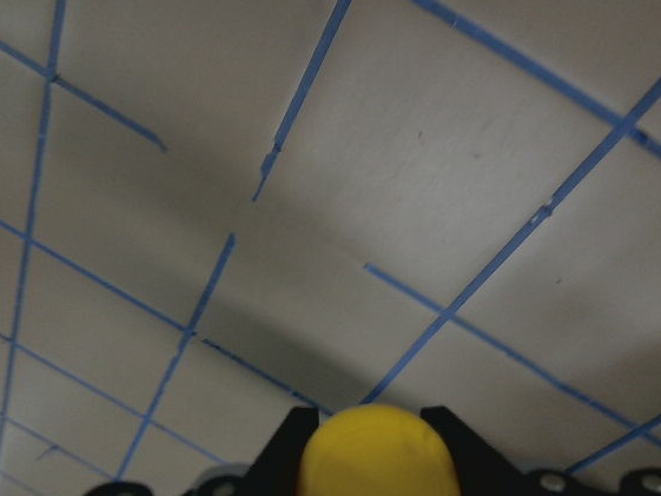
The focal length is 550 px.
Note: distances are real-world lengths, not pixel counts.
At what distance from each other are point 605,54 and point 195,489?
16.51 inches

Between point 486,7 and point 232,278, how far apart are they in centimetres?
39.3

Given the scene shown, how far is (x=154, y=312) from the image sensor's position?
0.716 m

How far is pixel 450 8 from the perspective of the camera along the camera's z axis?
41.5 centimetres

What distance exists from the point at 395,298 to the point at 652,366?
262 millimetres

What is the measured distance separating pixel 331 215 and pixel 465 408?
0.292 meters

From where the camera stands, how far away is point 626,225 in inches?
18.62

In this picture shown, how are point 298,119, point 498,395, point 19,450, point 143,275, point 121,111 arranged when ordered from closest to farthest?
1. point 298,119
2. point 121,111
3. point 498,395
4. point 143,275
5. point 19,450

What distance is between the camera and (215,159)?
0.553 metres

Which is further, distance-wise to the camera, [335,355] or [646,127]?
[335,355]

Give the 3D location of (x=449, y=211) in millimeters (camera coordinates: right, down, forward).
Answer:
(111, -34, 513)

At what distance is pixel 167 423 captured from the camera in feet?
2.817

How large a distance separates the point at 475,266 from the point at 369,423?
1.384 ft

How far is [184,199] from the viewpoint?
594 mm

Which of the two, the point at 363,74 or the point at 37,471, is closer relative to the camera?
the point at 363,74

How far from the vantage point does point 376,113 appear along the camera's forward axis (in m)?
0.479

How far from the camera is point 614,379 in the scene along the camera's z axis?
569 mm

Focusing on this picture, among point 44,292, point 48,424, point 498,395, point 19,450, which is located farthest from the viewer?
point 19,450

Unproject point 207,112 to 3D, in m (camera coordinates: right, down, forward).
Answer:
(-0.118, -0.130, 0.524)

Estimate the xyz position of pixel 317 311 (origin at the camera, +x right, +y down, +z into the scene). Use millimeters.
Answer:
(-15, 73, 632)

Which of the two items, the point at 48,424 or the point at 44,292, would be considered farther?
the point at 48,424

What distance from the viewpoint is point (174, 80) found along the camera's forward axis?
515mm

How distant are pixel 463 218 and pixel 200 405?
19.77 inches
